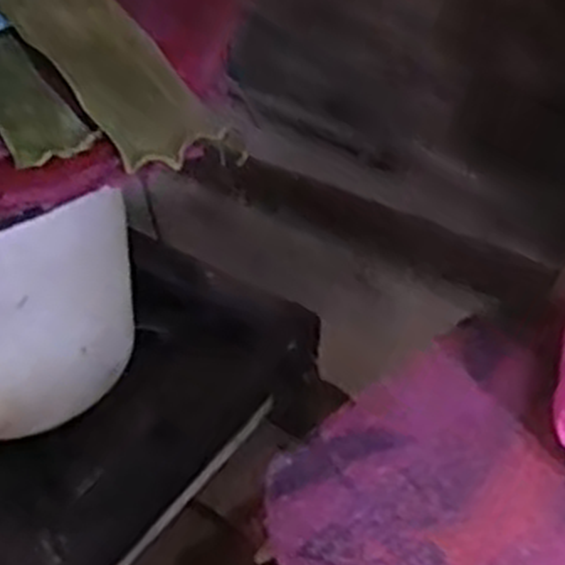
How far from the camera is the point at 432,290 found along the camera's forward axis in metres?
1.08

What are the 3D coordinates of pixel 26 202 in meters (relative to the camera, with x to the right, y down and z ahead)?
(-0.128, -0.040, 0.505)

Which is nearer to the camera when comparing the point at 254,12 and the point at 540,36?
the point at 540,36

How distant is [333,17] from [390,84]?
9.2 centimetres

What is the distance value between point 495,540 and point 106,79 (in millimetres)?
343

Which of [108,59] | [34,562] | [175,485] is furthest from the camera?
[175,485]

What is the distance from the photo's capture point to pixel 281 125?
3.646 ft

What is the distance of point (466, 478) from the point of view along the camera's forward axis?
0.64 metres

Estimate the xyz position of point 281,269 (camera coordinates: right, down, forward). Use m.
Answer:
(-0.002, -0.015, 1.183)

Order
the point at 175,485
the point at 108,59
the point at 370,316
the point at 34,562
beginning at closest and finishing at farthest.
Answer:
1. the point at 108,59
2. the point at 34,562
3. the point at 175,485
4. the point at 370,316

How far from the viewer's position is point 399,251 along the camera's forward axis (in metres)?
1.09

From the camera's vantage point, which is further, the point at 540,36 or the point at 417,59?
the point at 417,59

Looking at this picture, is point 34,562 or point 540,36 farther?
point 540,36

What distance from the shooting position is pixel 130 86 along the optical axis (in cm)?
57.1

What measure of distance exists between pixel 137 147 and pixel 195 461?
29.6cm

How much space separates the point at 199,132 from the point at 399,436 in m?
0.25

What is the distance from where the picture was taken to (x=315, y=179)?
1115 millimetres

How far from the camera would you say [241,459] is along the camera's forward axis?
883 millimetres

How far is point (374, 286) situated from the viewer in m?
1.12

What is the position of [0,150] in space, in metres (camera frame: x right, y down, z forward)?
(-0.151, -0.071, 0.539)

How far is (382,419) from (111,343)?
0.694 feet

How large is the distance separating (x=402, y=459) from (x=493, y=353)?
11.9 centimetres

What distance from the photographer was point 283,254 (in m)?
1.18
